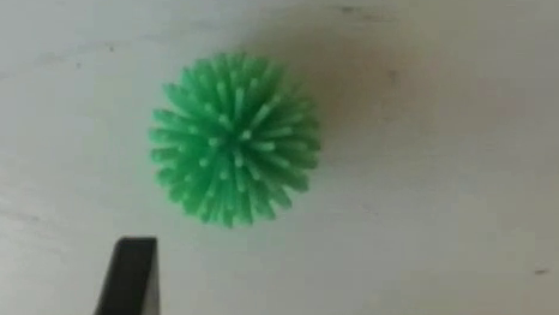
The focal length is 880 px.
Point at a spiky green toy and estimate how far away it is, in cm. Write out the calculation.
Location: (235, 138)
Opposite edges: (235, 52), (235, 227)
Size in the image = 227 - 52 = 175 px
Physical size ≈ 3.9 cm
Distance from the camera = focal length × physical size / size in the image = 880 × 3.9 / 175 = 19.6 cm
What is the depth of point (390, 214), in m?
0.220
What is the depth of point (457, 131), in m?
0.217
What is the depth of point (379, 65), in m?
0.214
